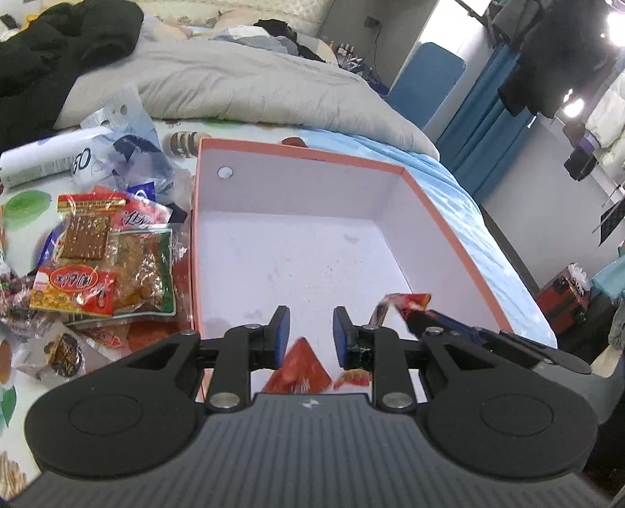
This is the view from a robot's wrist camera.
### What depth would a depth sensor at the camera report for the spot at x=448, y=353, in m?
0.08 metres

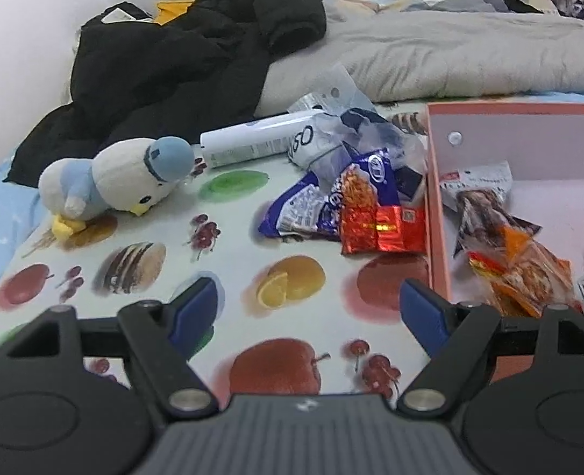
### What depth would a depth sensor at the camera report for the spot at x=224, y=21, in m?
0.79 metres

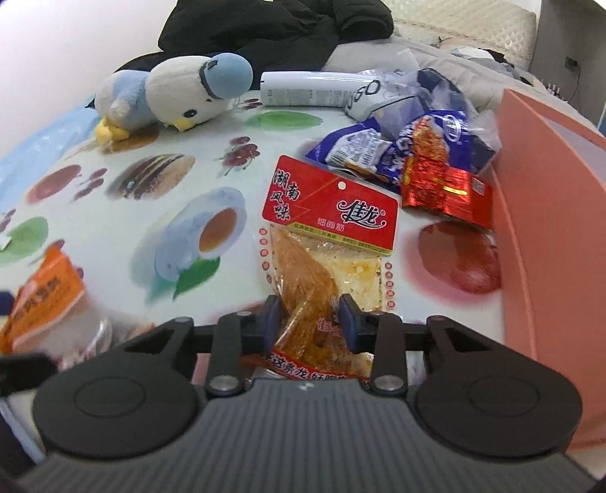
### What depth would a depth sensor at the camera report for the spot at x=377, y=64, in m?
0.46 metres

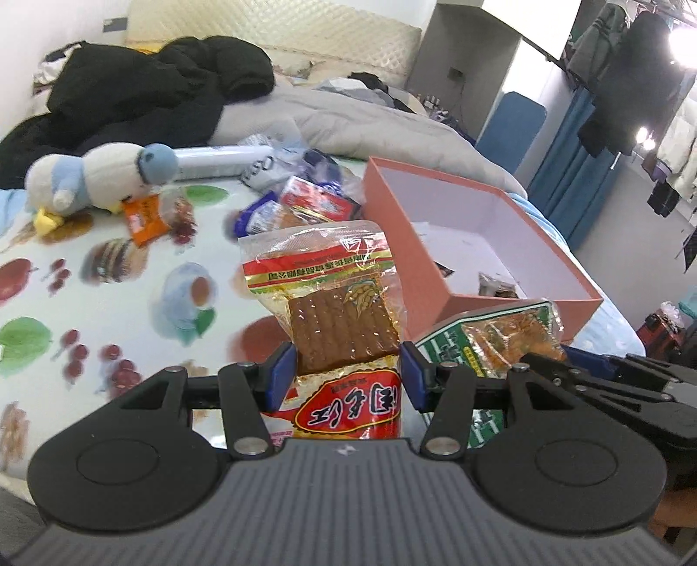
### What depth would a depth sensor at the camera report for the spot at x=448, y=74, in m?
1.87 metres

